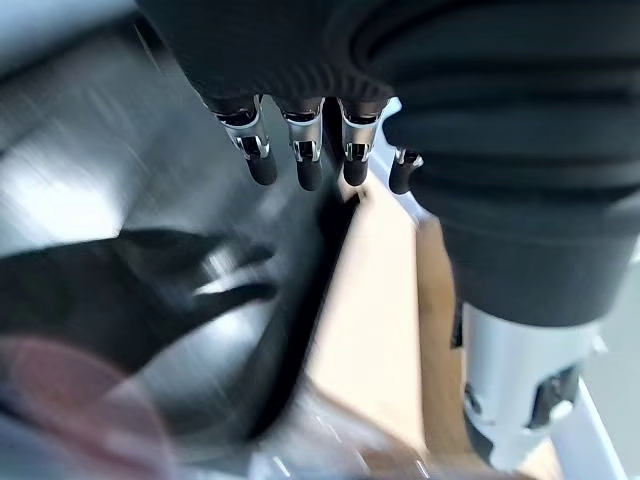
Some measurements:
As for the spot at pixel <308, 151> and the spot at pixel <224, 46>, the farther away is the spot at pixel <308, 151>.
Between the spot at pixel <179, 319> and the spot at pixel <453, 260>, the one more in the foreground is the spot at pixel <453, 260>.
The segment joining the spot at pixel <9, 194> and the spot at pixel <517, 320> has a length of 0.169 meters.
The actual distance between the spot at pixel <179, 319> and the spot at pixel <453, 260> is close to 0.138 meters.
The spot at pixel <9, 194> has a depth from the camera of 0.116 meters.
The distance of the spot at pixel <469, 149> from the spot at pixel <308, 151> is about 0.113 meters.
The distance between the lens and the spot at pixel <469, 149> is 0.056 meters.
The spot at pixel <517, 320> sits 0.065 meters from the camera.
